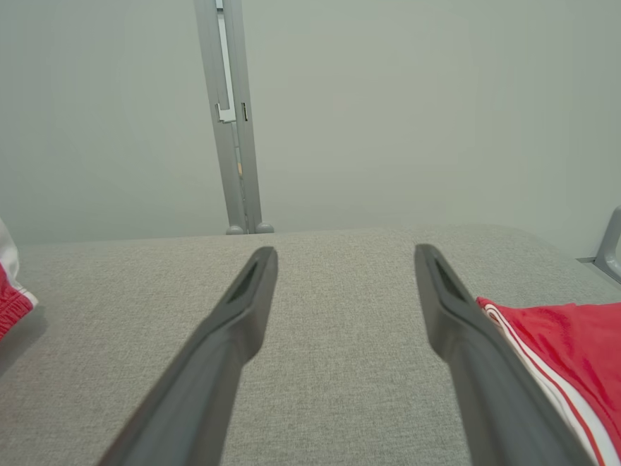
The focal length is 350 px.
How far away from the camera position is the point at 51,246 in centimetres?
48.1

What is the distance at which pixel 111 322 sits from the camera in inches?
12.47

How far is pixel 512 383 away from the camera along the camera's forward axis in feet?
0.209

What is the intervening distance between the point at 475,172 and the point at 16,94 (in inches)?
36.76

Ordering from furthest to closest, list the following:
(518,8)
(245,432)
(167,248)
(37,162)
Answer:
1. (37,162)
2. (518,8)
3. (167,248)
4. (245,432)

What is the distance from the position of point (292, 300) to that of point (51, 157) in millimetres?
656

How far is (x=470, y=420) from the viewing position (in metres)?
0.066

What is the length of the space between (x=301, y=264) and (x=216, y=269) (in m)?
0.093

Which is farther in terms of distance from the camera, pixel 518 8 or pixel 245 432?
pixel 518 8

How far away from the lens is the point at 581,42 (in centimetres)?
65.9

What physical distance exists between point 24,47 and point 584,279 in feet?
3.065

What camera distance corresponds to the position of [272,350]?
28.1cm

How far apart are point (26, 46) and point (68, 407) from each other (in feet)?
2.222

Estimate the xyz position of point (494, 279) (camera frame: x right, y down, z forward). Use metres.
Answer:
(0.196, 0.049, 0.362)

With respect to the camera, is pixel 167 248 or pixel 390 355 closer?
pixel 390 355

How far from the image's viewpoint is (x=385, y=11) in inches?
24.79

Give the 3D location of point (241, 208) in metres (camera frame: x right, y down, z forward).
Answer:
(-0.152, -0.054, 0.787)

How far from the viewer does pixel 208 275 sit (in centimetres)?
38.2

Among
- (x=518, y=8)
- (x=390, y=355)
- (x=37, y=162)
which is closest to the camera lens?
(x=390, y=355)

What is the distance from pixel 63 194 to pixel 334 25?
2.098ft

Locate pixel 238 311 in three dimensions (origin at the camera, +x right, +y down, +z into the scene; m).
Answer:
(-0.017, 0.018, 0.083)

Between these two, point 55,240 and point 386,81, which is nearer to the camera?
point 386,81

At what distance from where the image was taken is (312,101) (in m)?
0.694
